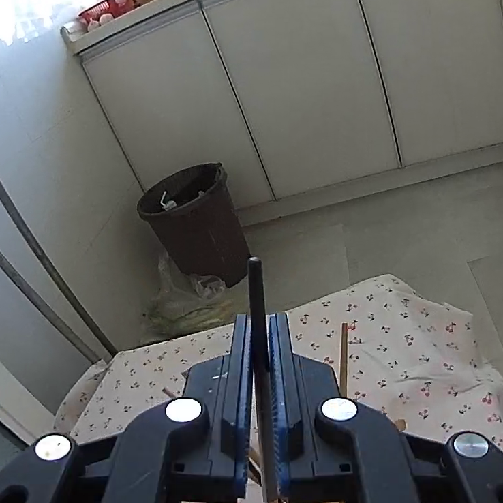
Can I get the width of the brown waste bin at (x=202, y=234)?
21.4 centimetres.
